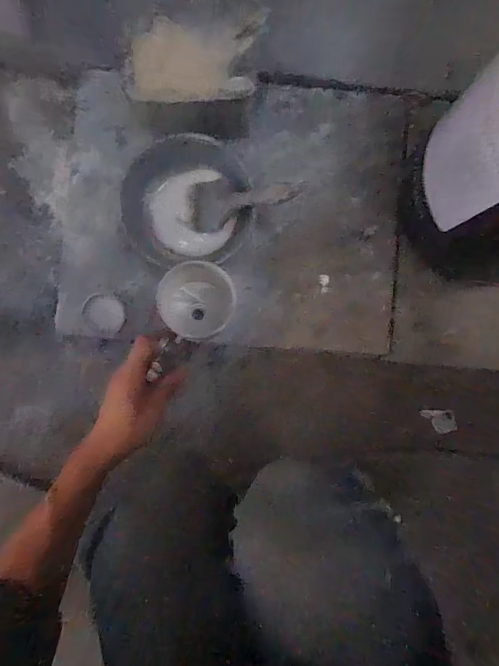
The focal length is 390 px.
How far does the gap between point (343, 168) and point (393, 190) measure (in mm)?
82

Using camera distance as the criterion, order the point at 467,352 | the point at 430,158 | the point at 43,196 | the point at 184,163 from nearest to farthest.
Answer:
1. the point at 430,158
2. the point at 184,163
3. the point at 467,352
4. the point at 43,196

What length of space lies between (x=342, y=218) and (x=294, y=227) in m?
0.074

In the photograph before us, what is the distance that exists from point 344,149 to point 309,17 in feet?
0.689

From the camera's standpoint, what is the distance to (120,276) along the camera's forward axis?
551 millimetres

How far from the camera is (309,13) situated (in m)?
0.587

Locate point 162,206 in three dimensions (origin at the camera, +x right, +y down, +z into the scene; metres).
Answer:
(-0.121, -0.175, 0.536)

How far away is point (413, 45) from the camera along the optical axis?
0.558 metres

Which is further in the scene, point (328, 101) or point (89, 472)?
point (328, 101)

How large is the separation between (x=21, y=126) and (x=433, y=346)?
72.0 cm

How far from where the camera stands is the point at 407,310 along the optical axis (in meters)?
0.618

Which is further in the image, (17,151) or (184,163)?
(17,151)

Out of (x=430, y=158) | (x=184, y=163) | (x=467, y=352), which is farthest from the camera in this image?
(x=467, y=352)

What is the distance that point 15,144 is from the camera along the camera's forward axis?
0.597 metres

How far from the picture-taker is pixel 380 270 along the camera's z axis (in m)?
0.577

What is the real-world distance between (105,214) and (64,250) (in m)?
0.084

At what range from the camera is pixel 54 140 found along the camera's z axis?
62.0cm

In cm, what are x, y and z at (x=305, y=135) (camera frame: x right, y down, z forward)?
(8.4, -29.5, 57.8)

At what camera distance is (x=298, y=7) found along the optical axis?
584 mm

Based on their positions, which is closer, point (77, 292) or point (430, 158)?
point (430, 158)

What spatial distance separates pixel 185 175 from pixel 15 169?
0.292m

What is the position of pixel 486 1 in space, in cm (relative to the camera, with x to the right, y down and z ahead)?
(29.9, -41.8, 48.8)

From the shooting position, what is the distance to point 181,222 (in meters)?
0.536
